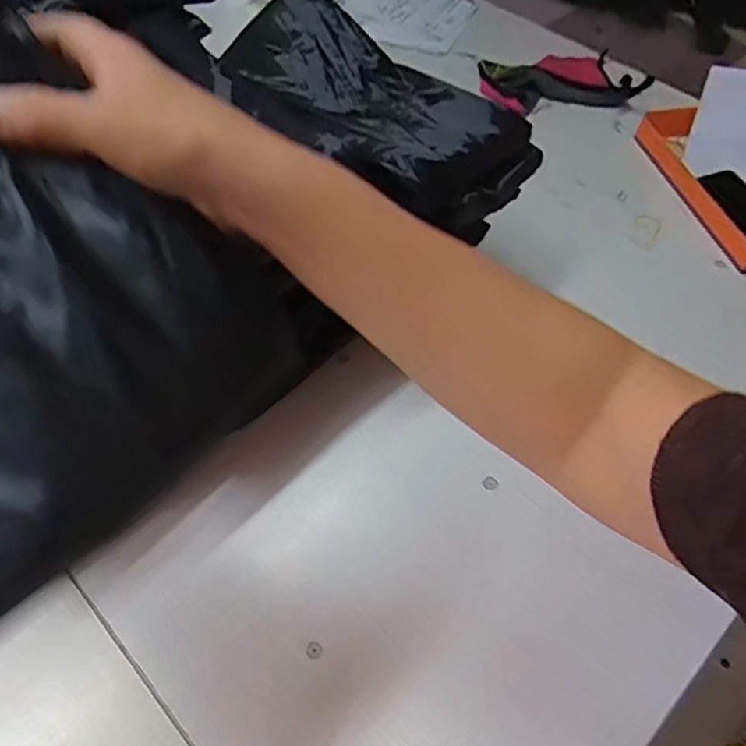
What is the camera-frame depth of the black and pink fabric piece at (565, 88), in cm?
96.6
